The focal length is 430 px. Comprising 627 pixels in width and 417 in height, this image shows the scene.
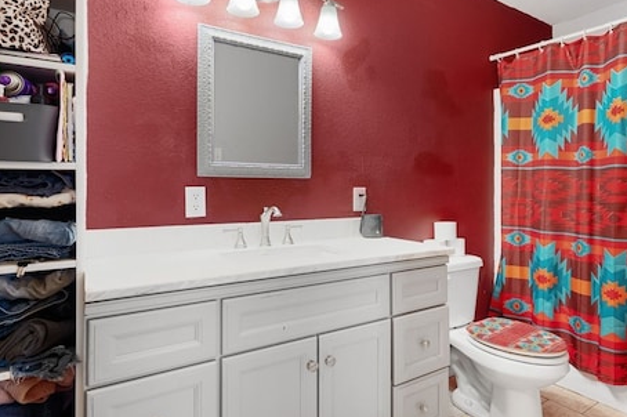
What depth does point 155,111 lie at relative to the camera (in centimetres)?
164

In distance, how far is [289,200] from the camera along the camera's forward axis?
1937mm

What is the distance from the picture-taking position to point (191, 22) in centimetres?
168

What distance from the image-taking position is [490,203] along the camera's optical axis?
2664 mm

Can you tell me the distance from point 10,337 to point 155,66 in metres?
0.99

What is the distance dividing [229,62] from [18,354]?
120 cm

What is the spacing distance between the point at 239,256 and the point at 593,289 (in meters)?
1.82

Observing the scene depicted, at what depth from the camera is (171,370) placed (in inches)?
47.3

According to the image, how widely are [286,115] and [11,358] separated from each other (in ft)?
4.11

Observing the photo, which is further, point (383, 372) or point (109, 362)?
point (383, 372)

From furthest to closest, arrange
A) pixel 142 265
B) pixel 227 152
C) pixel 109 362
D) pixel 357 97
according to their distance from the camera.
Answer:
pixel 357 97 > pixel 227 152 > pixel 142 265 > pixel 109 362

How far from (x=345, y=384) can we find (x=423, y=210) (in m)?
1.17

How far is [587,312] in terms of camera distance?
7.11 feet

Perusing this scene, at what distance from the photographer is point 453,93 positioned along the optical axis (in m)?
2.47

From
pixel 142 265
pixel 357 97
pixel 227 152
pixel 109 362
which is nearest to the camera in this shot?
pixel 109 362

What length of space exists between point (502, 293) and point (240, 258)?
69.9 inches

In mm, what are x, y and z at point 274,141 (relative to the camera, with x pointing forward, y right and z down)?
(1874, -167, -296)

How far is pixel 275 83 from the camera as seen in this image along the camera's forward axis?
1.86m

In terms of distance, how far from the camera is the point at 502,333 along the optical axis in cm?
201

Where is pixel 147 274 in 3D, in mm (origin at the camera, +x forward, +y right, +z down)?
(1277, -471, 184)

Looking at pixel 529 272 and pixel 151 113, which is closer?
pixel 151 113

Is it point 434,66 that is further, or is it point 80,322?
point 434,66

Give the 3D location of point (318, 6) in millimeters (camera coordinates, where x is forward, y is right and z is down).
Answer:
(1964, 26, -955)
